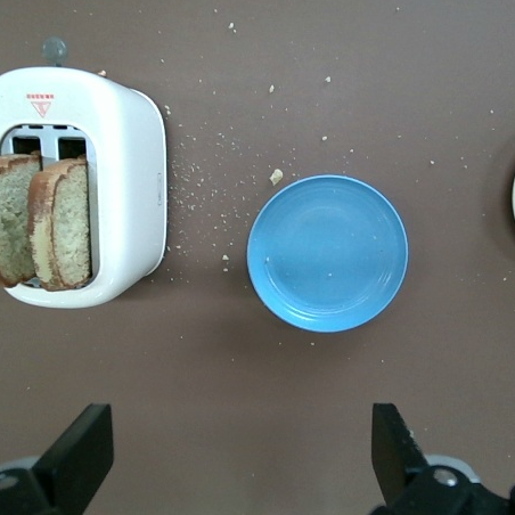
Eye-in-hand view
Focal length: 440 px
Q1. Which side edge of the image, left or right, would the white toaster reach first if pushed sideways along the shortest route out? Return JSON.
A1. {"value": "left"}

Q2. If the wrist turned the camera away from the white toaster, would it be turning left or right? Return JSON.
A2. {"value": "right"}

